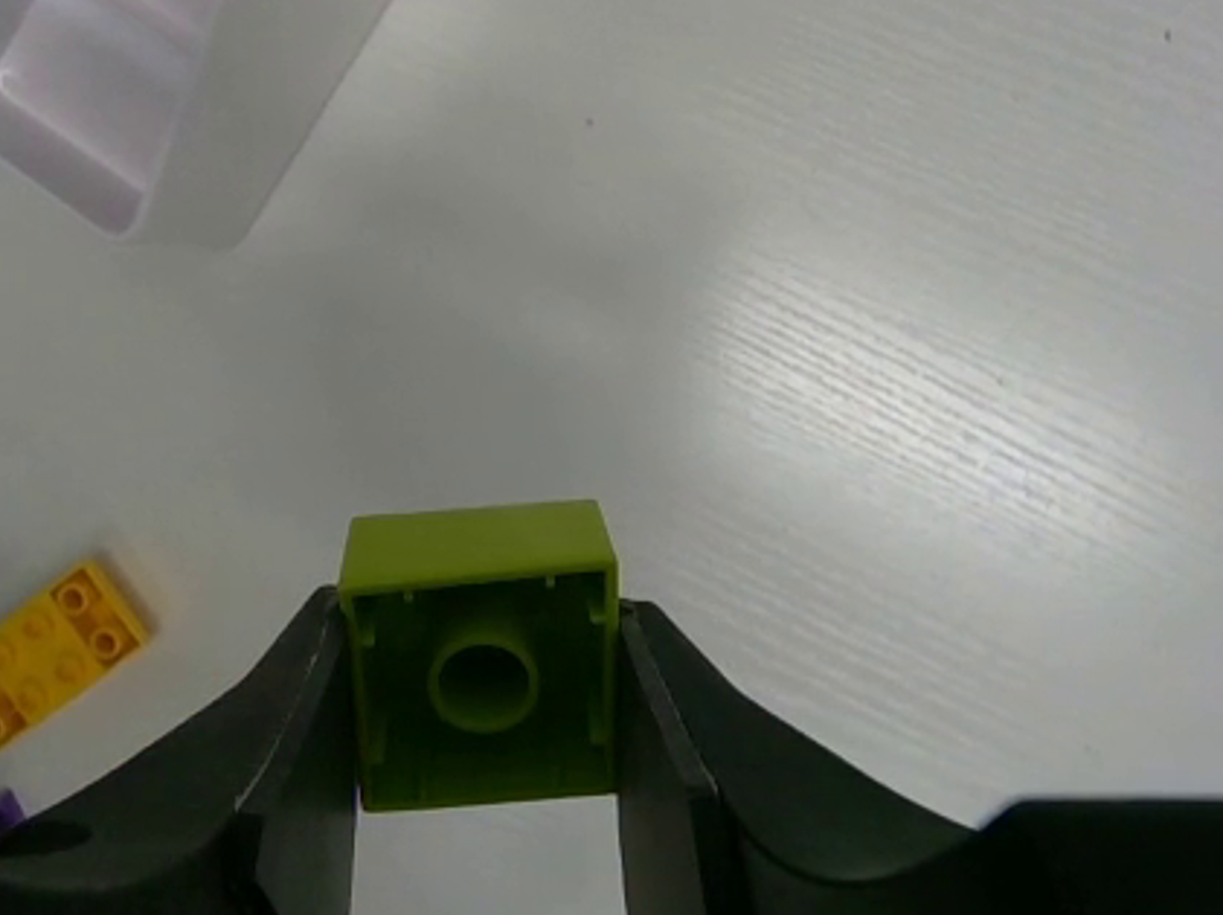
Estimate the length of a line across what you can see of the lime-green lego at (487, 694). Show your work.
Physical span ≈ 3.5 cm
Edge pixels: (473, 512), (496, 798)
Span in the image = √((496 - 473)² + (798 - 512)²) = 287 px
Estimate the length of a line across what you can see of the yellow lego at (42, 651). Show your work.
Physical span ≈ 3.0 cm
Edge pixels: (15, 616), (75, 694)
Span in the image = √((75 - 15)² + (694 - 616)²) = 98 px
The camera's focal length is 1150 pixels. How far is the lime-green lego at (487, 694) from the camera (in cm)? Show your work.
Distance = focal length · physical span / span in the image = 1150 · 3.5 / 287 = 14.0 cm
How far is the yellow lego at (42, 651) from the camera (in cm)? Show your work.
Distance = focal length · physical span / span in the image = 1150 · 3.0 / 98 = 35.2 cm
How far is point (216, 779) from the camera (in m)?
0.085
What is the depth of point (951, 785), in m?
0.333
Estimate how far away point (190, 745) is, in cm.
9.2
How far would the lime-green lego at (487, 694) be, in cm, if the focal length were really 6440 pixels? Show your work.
Distance = focal length · physical span / span in the image = 6440 · 3.5 / 287 = 78.5 cm
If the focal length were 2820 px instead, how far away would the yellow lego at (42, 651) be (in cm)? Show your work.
Distance = focal length · physical span / span in the image = 2820 · 3.0 / 98 = 86.3 cm
